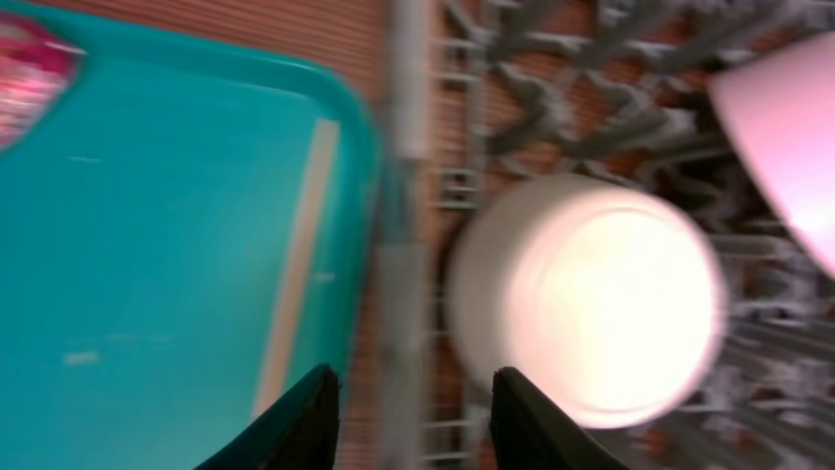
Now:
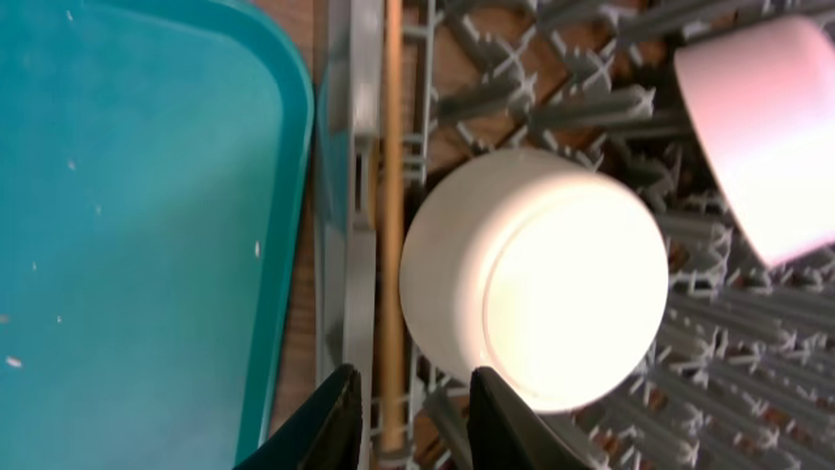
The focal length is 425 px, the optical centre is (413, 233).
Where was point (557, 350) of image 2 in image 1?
[605, 362]
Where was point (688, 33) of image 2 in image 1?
[728, 59]
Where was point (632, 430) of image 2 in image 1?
[711, 466]
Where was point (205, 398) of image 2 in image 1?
hidden
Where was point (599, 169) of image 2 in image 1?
[650, 194]
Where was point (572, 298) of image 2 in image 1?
[616, 309]
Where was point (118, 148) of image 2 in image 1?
[214, 190]
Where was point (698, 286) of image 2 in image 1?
[777, 315]
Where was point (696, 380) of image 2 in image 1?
[792, 422]
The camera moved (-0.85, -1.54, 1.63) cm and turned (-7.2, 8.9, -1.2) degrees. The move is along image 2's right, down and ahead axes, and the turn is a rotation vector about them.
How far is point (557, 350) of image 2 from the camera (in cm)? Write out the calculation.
Match in image 1: (605, 362)
Lens distortion: small
Without the rotation = (605, 362) rotated by (7.2, -8.9, 1.2) degrees = (524, 303)
Shift in y = 303 - 350 = -47 px
Pixels from centre = 303 - 233 = 70 px
Depth = (focal length × move down - pixels from centre × move ahead) / shift = (425 × (-1.54) - 70 × 1.63) / (-47) = (-654.5 - 114.1) / (-47) = -768.6 / (-47) = 16.4 cm
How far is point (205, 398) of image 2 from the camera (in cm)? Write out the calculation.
Match in image 1: hidden, so can't triangulate
Estimated depth ≈ 21.9 cm
